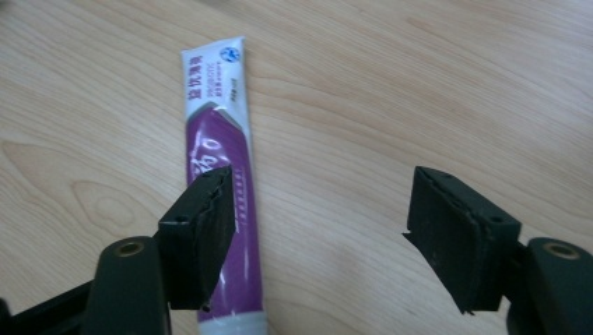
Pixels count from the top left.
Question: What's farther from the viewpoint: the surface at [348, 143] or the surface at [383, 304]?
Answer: The surface at [348, 143]

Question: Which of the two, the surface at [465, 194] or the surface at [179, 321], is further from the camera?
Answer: The surface at [179, 321]

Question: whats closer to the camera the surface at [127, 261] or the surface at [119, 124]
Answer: The surface at [127, 261]

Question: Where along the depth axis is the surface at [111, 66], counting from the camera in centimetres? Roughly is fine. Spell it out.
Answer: Twenty-one centimetres

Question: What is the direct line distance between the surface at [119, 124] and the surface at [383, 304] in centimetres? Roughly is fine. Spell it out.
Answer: Nineteen centimetres

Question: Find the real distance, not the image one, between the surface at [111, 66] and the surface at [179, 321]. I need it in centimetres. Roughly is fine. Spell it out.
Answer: Seventeen centimetres

